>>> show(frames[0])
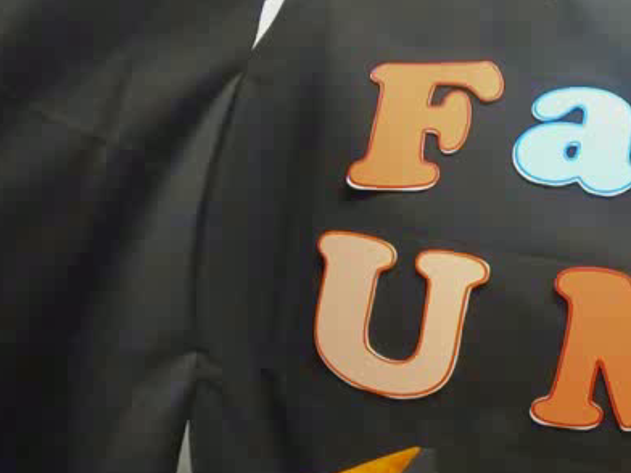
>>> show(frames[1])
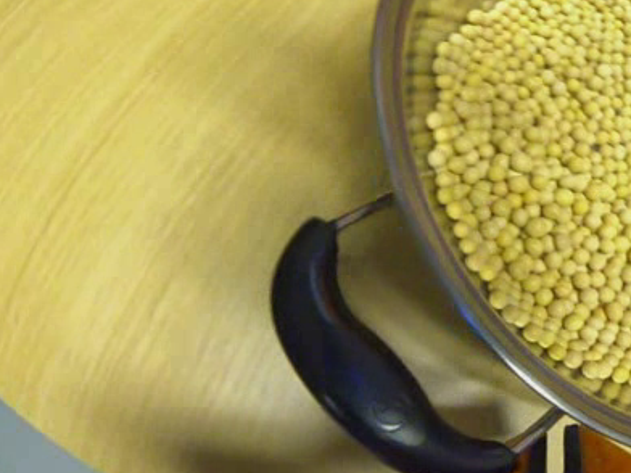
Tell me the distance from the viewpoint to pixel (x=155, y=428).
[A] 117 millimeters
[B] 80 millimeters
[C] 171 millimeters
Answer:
[C] 171 millimeters
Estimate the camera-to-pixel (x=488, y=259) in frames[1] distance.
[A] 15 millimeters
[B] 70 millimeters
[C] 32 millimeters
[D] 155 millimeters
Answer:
[D] 155 millimeters
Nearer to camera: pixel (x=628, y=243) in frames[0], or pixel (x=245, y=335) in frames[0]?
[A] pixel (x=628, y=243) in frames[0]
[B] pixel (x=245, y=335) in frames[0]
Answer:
[A] pixel (x=628, y=243) in frames[0]
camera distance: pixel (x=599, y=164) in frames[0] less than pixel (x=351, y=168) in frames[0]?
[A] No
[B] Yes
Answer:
[B] Yes
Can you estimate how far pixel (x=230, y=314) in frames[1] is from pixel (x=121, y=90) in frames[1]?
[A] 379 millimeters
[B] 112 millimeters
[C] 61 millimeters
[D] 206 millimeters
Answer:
[B] 112 millimeters
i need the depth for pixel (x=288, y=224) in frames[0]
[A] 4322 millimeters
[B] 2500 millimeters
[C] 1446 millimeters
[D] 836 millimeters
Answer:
[D] 836 millimeters
